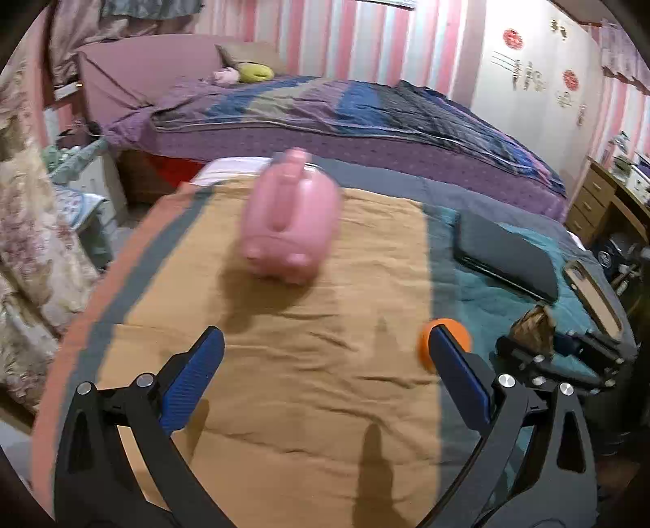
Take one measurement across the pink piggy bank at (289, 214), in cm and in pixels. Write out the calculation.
Physical size ≈ 6.4 cm
Edges: (248, 201), (334, 230)
Size in pixels = sqrt((334 - 248)^2 + (230 - 201)^2) = 91 px
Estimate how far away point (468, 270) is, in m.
0.216
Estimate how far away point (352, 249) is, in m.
0.221
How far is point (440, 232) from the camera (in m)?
0.244
